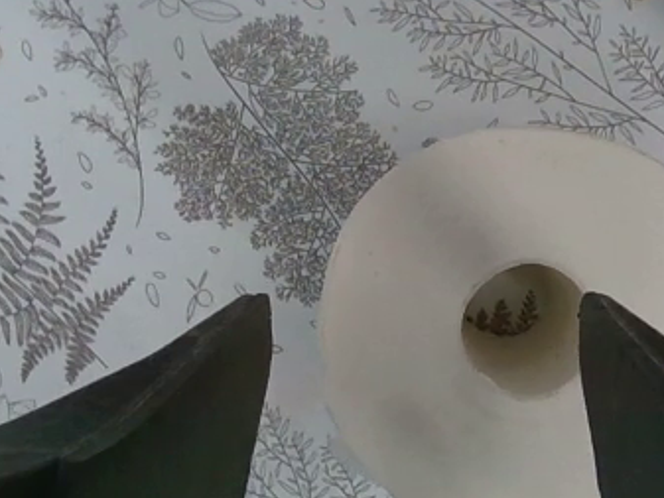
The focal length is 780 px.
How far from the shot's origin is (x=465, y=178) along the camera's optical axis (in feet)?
0.65

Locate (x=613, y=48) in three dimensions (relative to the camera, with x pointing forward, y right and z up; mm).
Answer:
(287, 110, 78)

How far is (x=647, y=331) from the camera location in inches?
4.55

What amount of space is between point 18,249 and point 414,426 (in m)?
0.20

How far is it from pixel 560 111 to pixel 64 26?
201 millimetres

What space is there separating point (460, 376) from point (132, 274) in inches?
6.58

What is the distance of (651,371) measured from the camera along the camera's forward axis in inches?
3.84

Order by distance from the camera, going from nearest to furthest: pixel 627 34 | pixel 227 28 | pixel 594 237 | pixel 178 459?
pixel 178 459 < pixel 594 237 < pixel 627 34 < pixel 227 28

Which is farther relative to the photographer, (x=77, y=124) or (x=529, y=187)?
(x=77, y=124)

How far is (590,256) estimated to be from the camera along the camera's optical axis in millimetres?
192

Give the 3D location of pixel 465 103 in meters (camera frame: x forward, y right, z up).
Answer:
(0.297, 0.053, 0.057)

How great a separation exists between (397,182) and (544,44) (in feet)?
0.42

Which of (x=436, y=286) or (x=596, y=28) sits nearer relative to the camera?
(x=436, y=286)

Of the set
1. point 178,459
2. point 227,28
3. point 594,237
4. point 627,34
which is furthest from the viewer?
point 227,28

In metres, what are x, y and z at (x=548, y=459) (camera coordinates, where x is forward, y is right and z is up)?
(0.190, 0.054, -0.052)

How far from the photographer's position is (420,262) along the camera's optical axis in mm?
201

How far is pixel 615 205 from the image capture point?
7.55 inches

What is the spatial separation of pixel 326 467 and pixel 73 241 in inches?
5.29

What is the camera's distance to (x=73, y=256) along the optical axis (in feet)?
1.06

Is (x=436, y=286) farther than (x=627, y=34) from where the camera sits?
No

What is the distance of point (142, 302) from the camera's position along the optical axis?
1.047ft

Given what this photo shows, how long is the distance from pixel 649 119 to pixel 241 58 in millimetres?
162

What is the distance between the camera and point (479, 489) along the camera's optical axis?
0.19m
